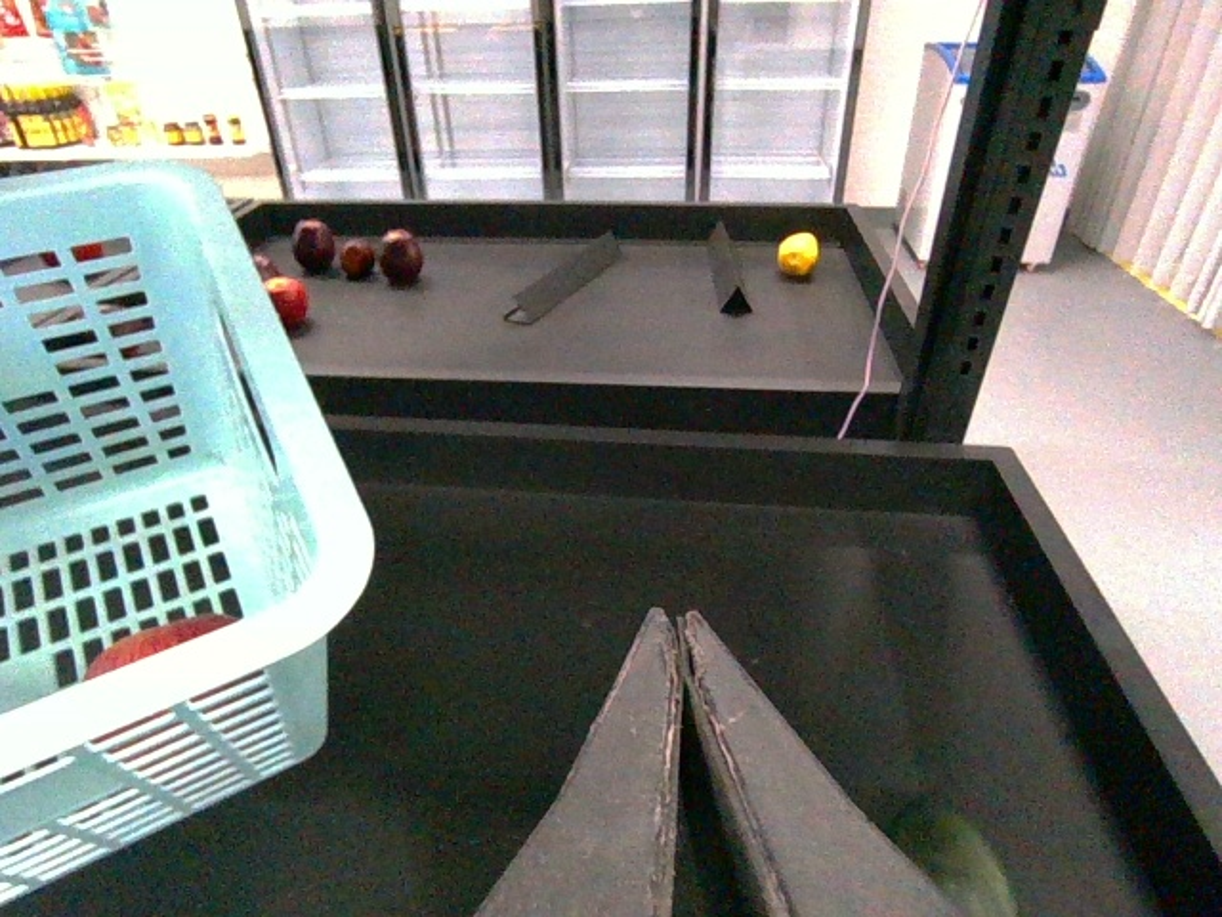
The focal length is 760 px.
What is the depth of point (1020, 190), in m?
0.60
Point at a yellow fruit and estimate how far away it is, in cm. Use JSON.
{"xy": [797, 255], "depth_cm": 125.0}
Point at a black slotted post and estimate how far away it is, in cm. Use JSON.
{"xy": [993, 213], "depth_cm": 61.3}
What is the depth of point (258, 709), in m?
0.26
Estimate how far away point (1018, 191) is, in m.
0.60
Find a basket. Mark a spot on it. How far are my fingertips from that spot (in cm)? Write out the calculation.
Where the fingertips would meet: pixel (671, 638), depth ≈ 10.0 cm
Basket: pixel (289, 480), depth ≈ 25.4 cm
Ahead = object depth − fingertip depth = 25.4 − 10.0 = 15.4 cm
Right of the fingertips ≈ -11.6 cm
Down from the fingertips ≈ -1.8 cm
Straight-line distance = √(ahead² + right² + down²) = √(15.4² + (-11.6)² + (-1.8)²) = 19.4 cm
